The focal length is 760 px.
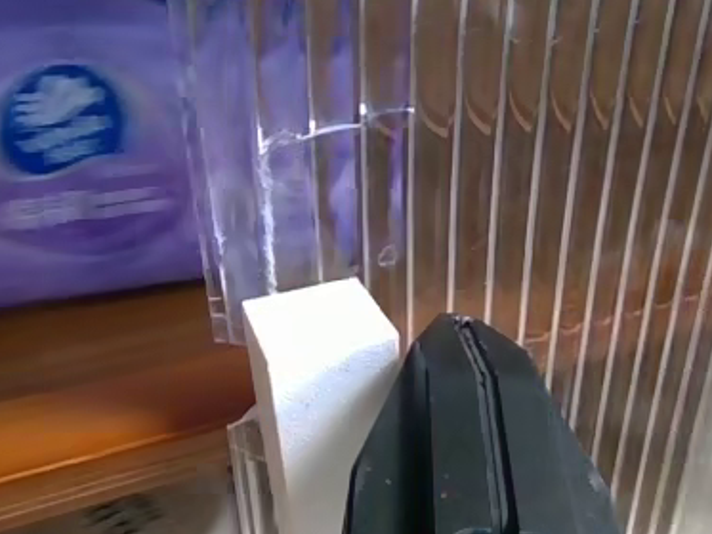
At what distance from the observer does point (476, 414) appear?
0.079 m

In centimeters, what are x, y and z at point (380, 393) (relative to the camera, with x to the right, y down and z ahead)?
(0.3, 1.6, 9.7)

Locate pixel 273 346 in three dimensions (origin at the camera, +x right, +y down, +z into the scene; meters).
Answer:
(-0.010, 0.010, 0.091)

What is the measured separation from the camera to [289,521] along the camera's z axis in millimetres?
95

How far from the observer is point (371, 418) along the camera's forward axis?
0.095 meters

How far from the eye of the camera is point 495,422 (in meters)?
0.078

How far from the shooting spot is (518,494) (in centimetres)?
6.9

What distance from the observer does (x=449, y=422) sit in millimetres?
79

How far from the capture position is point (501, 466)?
0.073m

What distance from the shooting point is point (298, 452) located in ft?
0.296

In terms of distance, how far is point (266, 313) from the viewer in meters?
0.098

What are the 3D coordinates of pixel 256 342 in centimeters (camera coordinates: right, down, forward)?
(-1.2, 0.9, 9.4)
